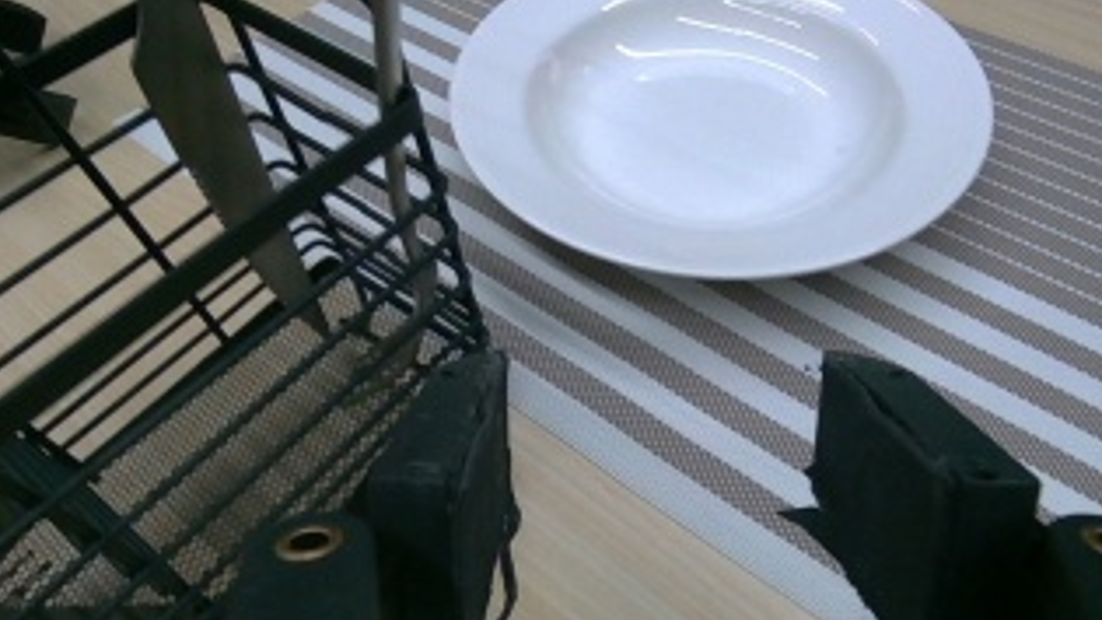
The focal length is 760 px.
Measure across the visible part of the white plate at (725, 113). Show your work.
Actual span ≈ 20.4 cm
Opposite edges: (453, 112), (991, 112)
Span in the image = 991 - 453 = 538 px
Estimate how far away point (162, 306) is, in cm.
12.3
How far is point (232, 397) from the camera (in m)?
0.262
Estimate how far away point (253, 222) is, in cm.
12.8
